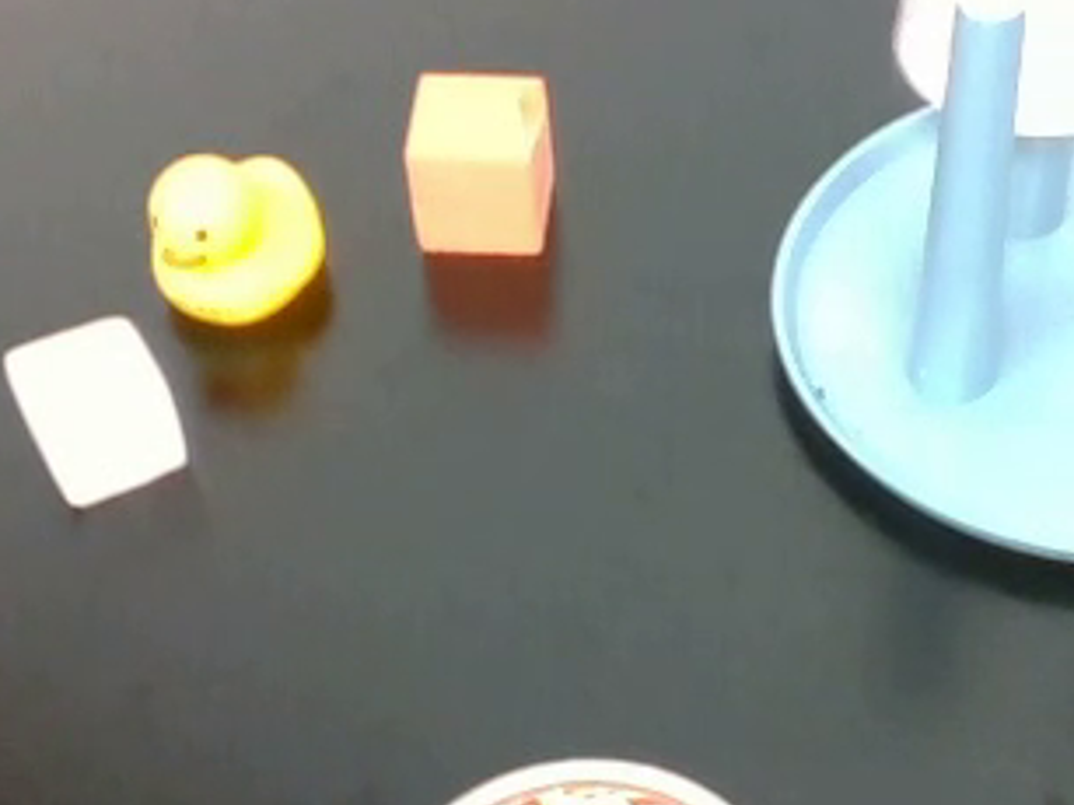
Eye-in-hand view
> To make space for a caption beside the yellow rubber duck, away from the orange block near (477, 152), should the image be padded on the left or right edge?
Left
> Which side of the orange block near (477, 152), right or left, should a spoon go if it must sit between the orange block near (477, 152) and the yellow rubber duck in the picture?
Left
